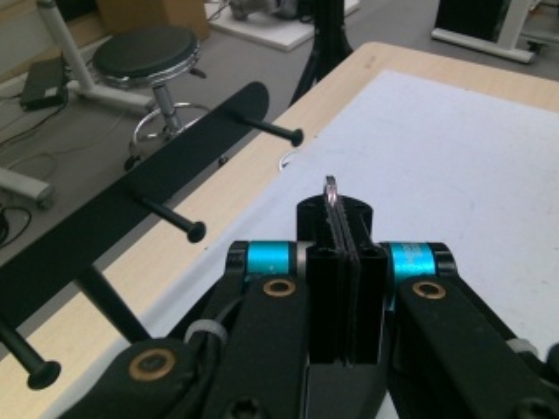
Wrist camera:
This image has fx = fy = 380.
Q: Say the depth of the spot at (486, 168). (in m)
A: approximately 0.413 meters
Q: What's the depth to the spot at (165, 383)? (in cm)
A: approximately 5.2 centimeters
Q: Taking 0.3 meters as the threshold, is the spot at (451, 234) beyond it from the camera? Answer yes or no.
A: yes
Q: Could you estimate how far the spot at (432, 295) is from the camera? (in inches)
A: approximately 2.7 inches
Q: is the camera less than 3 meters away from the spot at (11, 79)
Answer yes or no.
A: yes
